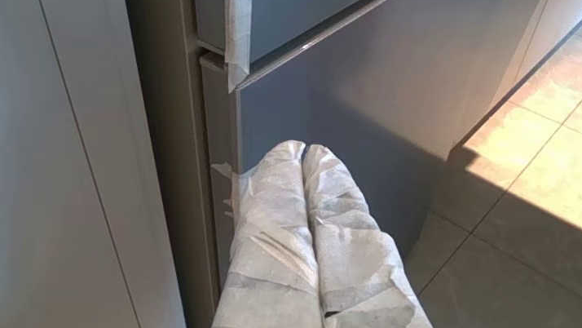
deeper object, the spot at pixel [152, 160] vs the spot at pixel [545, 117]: spot at pixel [545, 117]
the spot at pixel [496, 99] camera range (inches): 60.9
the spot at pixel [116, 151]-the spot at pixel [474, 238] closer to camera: spot at pixel [116, 151]
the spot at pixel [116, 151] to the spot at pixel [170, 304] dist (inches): 11.3
